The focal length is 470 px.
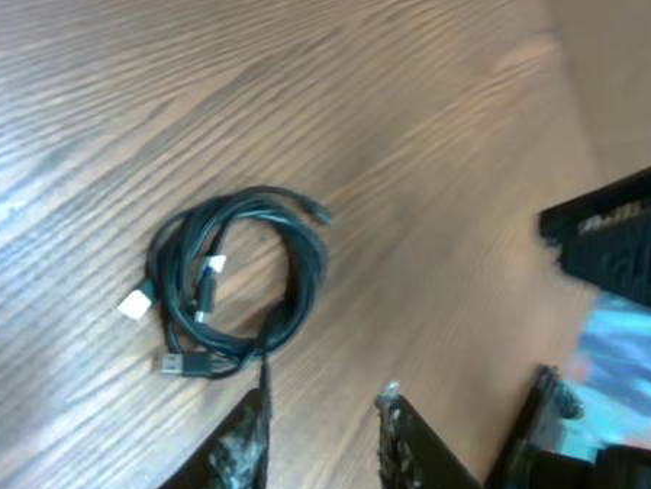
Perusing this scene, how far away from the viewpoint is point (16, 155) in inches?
9.95

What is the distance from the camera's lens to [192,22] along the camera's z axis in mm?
329

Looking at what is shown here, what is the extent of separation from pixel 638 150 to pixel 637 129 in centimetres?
3.6

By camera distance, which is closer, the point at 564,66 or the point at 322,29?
the point at 322,29

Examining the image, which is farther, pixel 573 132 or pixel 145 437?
pixel 573 132

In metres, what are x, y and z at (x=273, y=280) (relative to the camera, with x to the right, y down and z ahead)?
(-0.039, 0.027, 0.355)

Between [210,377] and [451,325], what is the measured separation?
28.2 cm

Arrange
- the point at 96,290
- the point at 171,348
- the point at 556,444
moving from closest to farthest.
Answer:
1. the point at 96,290
2. the point at 171,348
3. the point at 556,444

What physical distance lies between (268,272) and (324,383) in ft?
0.339

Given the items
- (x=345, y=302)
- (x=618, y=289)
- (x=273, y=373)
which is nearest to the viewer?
(x=618, y=289)

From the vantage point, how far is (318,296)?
1.251 ft

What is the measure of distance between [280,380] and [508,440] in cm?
34.3

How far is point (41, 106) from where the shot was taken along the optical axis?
0.263 meters

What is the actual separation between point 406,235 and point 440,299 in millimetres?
82

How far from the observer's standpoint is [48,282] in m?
0.257

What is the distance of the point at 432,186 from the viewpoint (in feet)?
1.635

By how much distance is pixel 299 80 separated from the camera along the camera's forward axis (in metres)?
0.389

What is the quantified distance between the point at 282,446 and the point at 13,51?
302mm

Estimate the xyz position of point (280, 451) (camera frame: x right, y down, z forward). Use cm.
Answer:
(-3.3, 15.3, 34.5)

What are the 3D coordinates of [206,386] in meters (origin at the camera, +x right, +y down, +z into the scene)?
(-0.079, 0.094, 0.312)

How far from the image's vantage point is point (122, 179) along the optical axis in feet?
0.945

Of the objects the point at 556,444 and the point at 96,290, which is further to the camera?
the point at 556,444

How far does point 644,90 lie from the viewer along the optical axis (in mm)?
729
